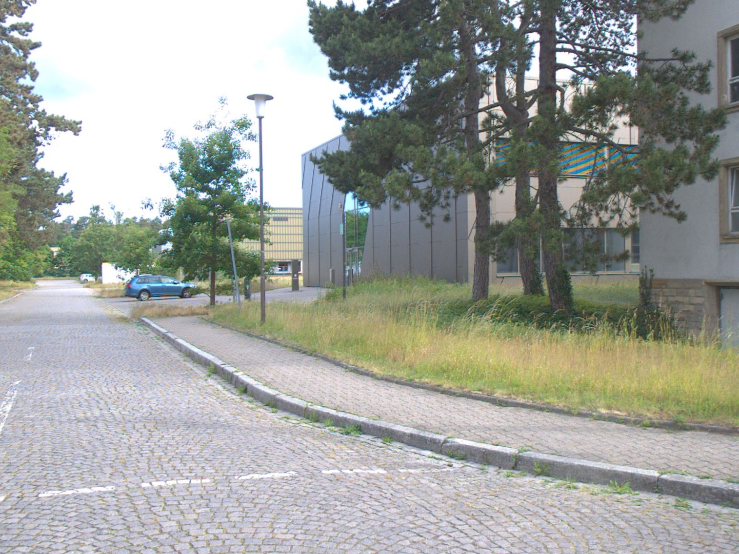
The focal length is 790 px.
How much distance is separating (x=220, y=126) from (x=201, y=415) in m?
23.0

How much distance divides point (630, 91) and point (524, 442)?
1225 cm

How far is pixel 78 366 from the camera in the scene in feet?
44.1

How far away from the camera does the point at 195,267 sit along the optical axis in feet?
98.5

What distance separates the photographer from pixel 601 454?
6.70m

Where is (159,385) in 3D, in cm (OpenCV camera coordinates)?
(-304, 150, 1146)

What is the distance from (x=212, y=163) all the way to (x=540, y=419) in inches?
914

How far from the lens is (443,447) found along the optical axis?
297 inches

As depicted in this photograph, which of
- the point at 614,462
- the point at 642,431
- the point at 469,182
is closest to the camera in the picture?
the point at 614,462

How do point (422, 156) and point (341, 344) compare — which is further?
point (422, 156)

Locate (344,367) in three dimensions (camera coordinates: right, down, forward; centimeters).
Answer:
(-38, 132, 1205)

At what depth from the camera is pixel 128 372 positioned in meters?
12.8

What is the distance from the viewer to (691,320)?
23354 mm

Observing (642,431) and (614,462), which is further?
(642,431)

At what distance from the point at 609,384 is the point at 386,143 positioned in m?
12.1

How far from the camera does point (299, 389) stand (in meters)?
10.3

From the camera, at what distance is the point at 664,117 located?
20.0 meters

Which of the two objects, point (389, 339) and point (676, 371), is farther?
point (389, 339)

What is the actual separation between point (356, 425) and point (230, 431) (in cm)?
134

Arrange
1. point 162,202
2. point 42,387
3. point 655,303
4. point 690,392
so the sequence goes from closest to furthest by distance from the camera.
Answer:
point 690,392
point 42,387
point 655,303
point 162,202

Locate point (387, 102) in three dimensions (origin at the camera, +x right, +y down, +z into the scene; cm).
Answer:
(54, -515, 2435)

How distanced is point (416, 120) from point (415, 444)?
45.2 ft

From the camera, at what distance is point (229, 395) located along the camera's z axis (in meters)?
10.8
